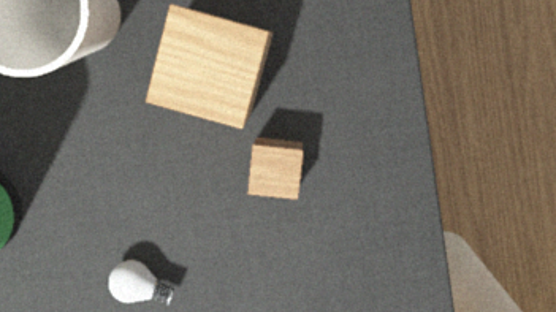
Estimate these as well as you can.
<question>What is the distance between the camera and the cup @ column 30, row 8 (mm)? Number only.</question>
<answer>419</answer>
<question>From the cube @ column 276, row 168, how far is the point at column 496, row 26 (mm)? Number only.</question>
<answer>844</answer>
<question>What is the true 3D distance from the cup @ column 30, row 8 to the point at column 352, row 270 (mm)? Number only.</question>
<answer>280</answer>
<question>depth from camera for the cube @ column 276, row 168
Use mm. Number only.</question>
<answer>428</answer>
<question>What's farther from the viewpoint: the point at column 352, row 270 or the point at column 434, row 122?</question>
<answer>point at column 434, row 122</answer>
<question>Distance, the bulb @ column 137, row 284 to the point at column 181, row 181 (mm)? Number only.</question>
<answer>75</answer>
